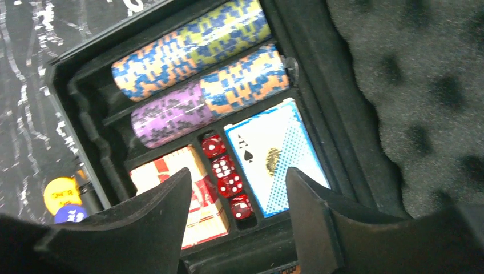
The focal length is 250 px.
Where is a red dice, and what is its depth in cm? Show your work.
Location: (212, 144)
Edges: (203, 151), (222, 141)
Size in the image = sqrt((222 - 203)^2 + (151 - 141)^2) = 21 px
Real size: about 2.0 cm
Distance from the camera = focal length * real size / size in the image = 250 * 2.0 / 21 = 23.8 cm
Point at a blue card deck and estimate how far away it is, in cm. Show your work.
Location: (269, 141)
Edges: (244, 173), (311, 143)
Size in the image = sqrt((311 - 244)^2 + (173 - 143)^2) = 73 px
Real size: about 6.5 cm
Distance from the camera = focal length * real size / size in the image = 250 * 6.5 / 73 = 22.3 cm
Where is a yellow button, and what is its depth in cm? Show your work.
Location: (61, 193)
Edges: (55, 179), (65, 204)
Size in the image = sqrt((65 - 55)^2 + (204 - 179)^2) = 27 px
Real size: about 3.1 cm
Distance from the camera = focal length * real size / size in the image = 250 * 3.1 / 27 = 28.7 cm
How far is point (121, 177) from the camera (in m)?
0.23
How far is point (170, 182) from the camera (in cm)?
11.4
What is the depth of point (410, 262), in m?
0.05
